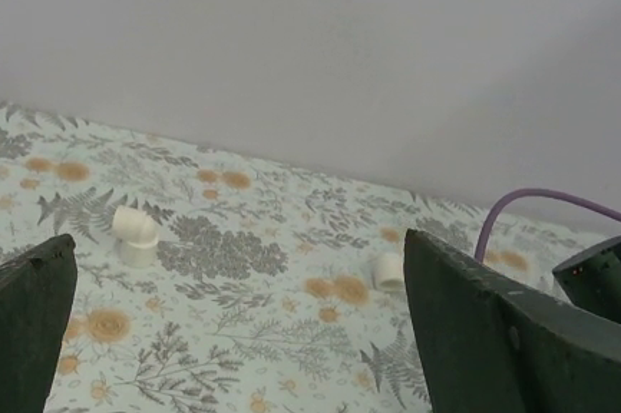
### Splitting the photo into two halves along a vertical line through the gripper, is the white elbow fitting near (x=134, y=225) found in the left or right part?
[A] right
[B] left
[B]

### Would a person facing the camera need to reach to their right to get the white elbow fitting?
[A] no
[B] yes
[B]

